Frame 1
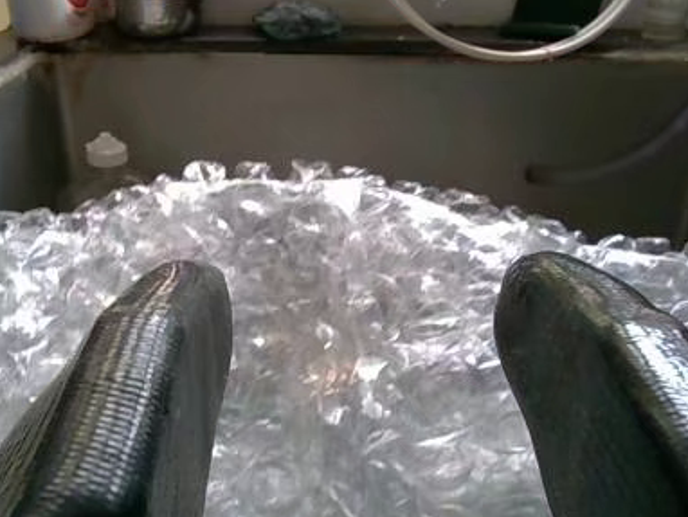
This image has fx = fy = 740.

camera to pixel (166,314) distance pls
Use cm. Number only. 7.8
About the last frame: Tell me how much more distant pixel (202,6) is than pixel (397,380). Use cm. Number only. 46.5
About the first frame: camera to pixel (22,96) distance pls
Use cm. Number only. 49.8
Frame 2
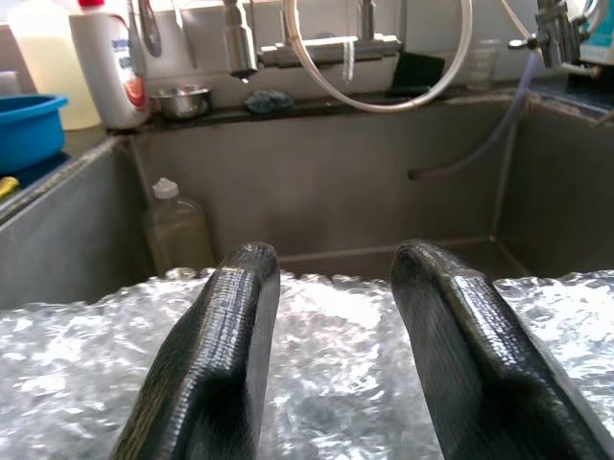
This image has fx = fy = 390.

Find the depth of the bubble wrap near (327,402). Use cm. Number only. 9.9
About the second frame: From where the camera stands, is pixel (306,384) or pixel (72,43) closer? pixel (306,384)
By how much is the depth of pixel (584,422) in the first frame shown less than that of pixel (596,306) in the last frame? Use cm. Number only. 3.5
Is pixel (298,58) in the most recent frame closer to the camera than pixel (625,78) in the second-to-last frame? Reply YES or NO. YES.
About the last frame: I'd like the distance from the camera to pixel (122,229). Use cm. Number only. 47.0
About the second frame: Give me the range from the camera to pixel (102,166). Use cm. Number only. 44.5
